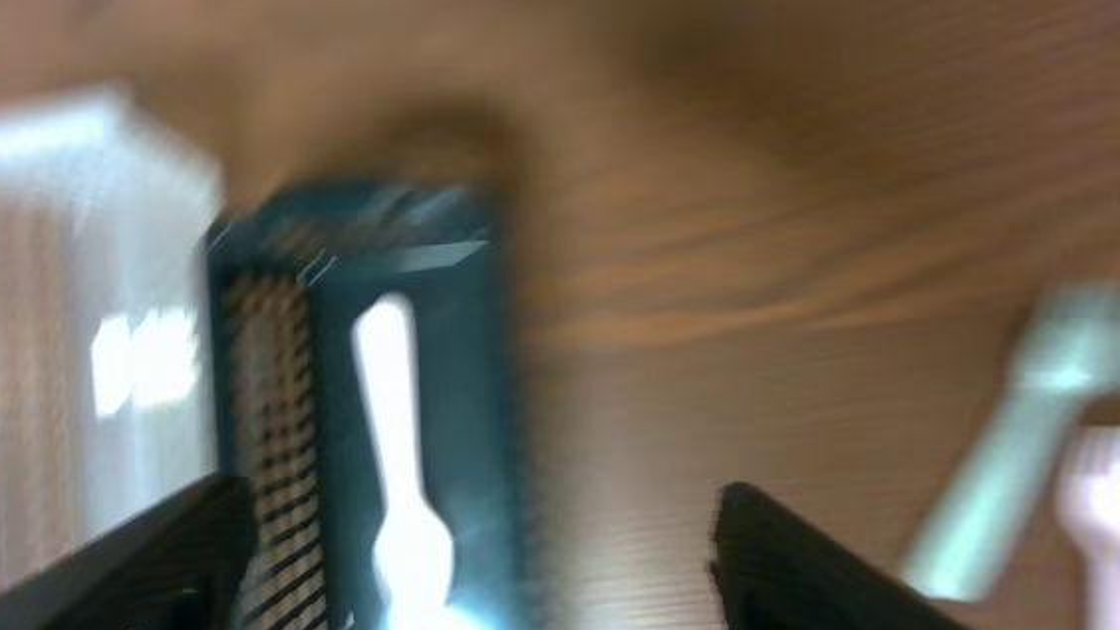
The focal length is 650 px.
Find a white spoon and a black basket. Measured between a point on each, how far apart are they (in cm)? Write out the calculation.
White spoon: at (416, 541), depth: about 33.3 cm
Black basket: at (354, 241), depth: about 31.6 cm
Offset across the image: about 15.6 cm
Depth offset = 33.3 - 31.6 = 1.7 cm
Total distance = sqrt(offset across the image^2 + depth offset^2) = sqrt(15.6^2 + 1.7^2) = 15.7 cm
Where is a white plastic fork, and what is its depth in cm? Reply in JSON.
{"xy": [1077, 521], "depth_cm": 28.2}
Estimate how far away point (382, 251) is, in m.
0.336
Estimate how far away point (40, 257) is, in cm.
39.5
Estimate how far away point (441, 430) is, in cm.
33.5
